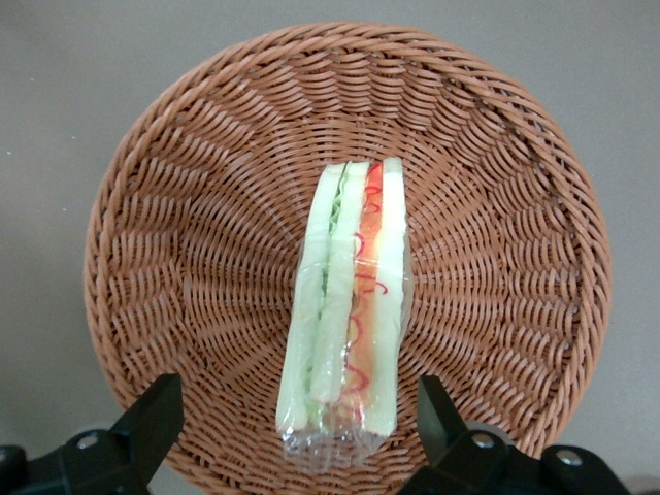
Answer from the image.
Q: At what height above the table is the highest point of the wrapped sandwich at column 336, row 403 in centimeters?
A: 12.9 cm
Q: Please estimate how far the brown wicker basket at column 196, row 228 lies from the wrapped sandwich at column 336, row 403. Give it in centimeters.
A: 16.4 cm
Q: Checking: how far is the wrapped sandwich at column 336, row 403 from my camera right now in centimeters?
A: 15.4 cm
